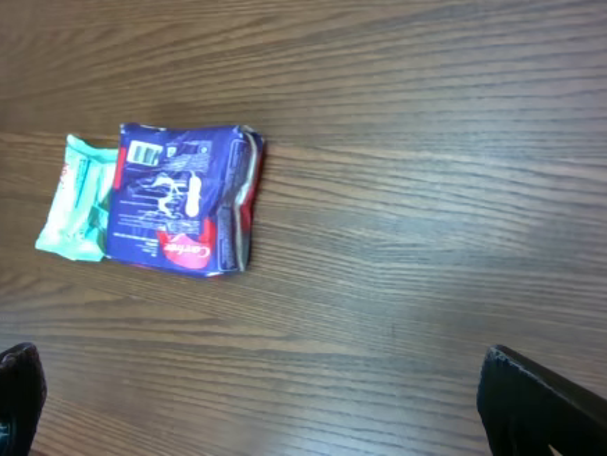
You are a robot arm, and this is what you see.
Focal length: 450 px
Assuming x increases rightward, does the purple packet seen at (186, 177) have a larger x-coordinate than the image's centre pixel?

No.

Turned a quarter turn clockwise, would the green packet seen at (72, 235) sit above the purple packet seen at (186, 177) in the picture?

Yes.

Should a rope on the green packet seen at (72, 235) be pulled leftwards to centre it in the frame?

No.

